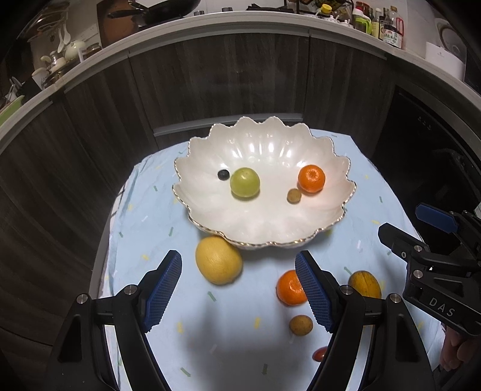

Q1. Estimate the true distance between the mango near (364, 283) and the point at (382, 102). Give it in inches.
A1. 31.0 in

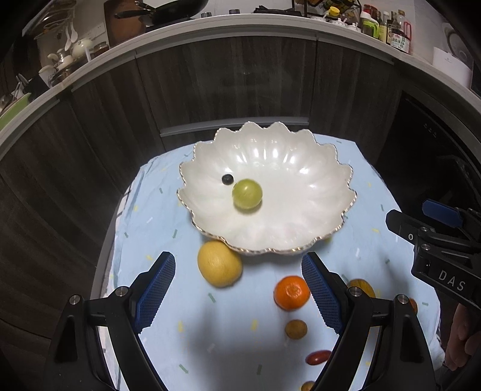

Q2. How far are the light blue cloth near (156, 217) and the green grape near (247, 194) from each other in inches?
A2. 6.6 in

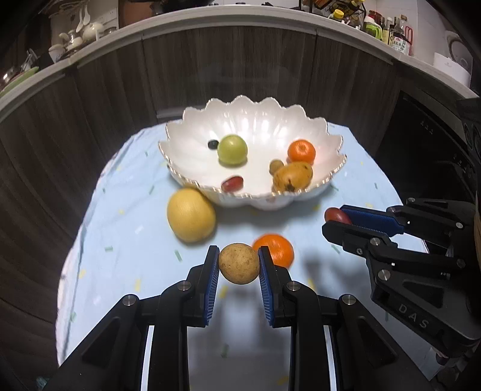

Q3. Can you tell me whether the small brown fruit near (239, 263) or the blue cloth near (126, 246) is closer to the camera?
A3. the small brown fruit

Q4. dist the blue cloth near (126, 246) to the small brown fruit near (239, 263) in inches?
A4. 6.9 in

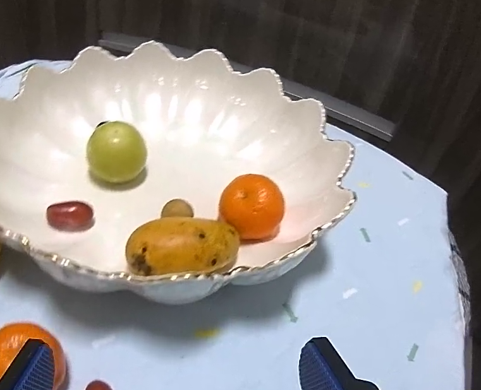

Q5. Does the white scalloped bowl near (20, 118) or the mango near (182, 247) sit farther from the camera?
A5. the white scalloped bowl

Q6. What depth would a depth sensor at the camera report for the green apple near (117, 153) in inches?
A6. 10.9 in

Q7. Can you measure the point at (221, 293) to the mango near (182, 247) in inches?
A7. 2.1 in

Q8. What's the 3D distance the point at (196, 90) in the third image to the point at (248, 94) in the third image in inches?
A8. 7.4 in

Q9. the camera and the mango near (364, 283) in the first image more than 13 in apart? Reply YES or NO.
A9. NO

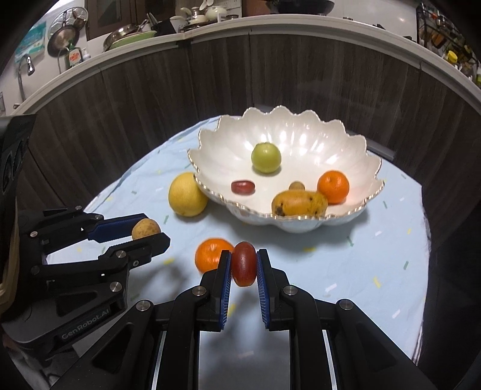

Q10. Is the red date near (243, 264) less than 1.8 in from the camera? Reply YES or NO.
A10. NO

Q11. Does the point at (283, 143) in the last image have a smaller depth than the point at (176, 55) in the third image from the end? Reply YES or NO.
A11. YES

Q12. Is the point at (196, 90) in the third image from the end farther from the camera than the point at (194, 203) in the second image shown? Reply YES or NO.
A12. YES

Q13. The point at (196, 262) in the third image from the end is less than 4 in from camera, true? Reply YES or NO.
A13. NO

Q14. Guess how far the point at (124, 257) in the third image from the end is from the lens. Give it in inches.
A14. 7.6 in

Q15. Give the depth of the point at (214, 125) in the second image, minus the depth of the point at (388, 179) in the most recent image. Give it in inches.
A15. 14.0 in

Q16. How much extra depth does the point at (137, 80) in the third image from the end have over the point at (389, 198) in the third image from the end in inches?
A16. 9.7 in

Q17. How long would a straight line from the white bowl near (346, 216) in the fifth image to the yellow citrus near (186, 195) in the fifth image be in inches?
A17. 7.1 in

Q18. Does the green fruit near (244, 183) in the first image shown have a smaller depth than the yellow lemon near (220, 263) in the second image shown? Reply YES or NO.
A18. NO

